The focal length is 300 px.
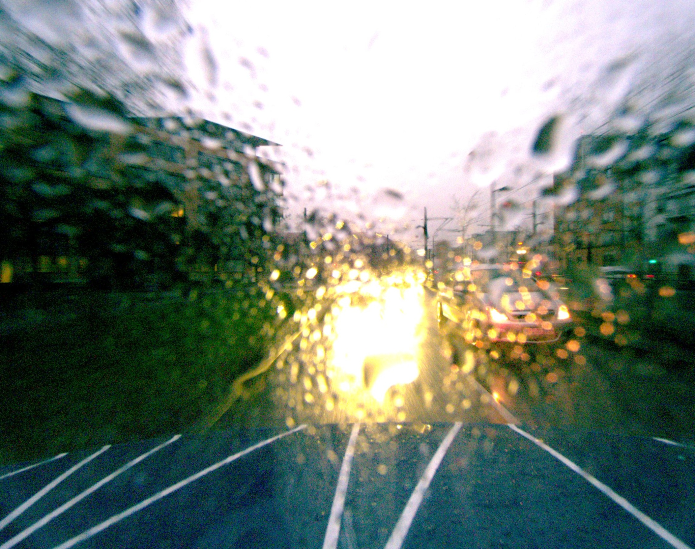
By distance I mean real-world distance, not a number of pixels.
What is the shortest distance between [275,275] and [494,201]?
40.0m

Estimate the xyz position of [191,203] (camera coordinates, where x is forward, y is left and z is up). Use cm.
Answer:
(3992, 2021, 930)

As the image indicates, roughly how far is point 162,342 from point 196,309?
17.5 feet

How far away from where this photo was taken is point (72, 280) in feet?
106

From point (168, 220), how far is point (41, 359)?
23.4 m

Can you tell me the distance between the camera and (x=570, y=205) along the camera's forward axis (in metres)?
52.6

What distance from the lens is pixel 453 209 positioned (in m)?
18.2

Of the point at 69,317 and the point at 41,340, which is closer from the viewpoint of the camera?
the point at 41,340

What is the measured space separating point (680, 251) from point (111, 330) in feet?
172

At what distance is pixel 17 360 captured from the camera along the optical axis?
5363 mm

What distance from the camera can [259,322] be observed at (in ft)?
29.4

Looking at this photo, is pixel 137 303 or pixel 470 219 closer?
pixel 137 303

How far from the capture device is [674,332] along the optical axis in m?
4.93

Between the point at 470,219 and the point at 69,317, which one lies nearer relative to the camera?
the point at 69,317

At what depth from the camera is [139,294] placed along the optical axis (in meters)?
18.2

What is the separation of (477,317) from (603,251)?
53920 mm

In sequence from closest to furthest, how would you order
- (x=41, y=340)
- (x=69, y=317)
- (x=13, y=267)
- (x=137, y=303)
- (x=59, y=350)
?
(x=59, y=350), (x=41, y=340), (x=69, y=317), (x=137, y=303), (x=13, y=267)

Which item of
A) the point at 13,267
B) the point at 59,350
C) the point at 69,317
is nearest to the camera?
the point at 59,350

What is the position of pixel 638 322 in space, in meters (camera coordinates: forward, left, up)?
(5.30, -5.35, -0.87)

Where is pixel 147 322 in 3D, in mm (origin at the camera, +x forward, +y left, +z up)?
(8863, 5700, -1366)

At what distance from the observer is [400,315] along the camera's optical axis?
35.3 feet

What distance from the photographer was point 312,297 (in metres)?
16.6

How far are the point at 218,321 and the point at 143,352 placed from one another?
337 cm
